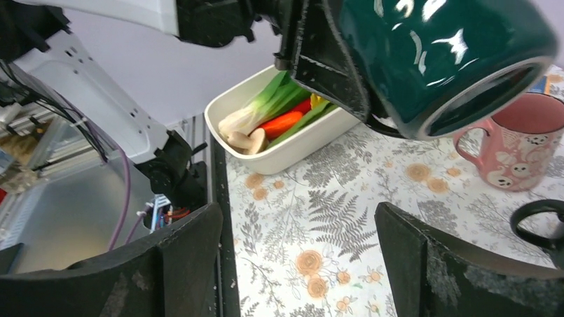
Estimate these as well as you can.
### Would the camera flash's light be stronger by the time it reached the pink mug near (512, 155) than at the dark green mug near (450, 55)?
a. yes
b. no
b

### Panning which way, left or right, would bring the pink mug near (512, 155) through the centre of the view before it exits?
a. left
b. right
b

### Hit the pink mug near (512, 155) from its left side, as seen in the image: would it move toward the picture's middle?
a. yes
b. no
b

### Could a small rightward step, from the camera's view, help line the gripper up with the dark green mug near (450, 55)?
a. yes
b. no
a

